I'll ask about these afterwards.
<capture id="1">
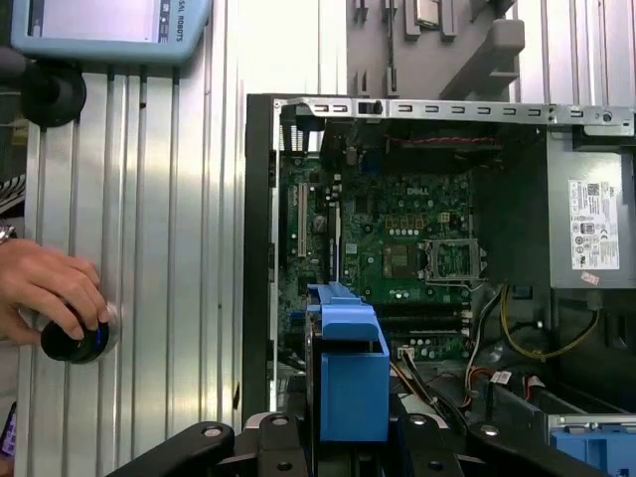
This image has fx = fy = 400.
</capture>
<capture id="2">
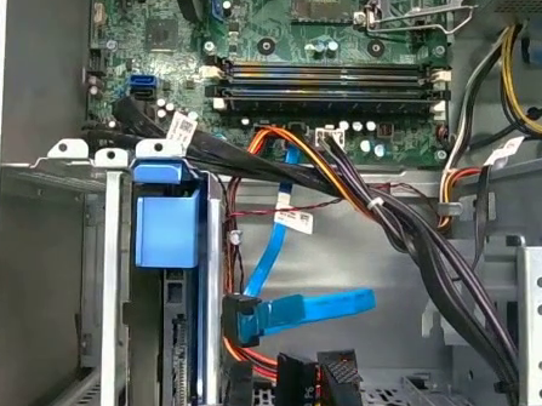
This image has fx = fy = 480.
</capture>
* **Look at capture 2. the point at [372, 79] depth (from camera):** 31.6 cm.
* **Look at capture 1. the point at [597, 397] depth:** 40.1 cm.
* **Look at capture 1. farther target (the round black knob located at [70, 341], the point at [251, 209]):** The round black knob located at [70, 341].
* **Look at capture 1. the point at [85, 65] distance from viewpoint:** 48.8 cm.
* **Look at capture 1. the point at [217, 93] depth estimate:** 49.4 cm.
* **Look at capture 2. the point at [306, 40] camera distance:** 32.8 cm.
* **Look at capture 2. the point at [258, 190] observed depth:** 33.7 cm.
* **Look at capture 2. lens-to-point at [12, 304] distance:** 22.0 cm.
